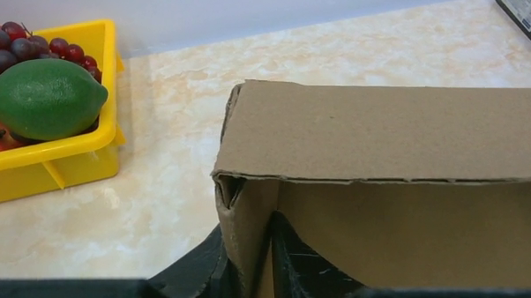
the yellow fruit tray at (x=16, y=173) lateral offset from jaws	21 centimeters to the left.
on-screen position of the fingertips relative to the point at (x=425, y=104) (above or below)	Below.
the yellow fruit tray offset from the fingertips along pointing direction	11 centimeters.
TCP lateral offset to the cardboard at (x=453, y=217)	10 centimeters to the right.
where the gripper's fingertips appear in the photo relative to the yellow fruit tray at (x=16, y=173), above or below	Below.
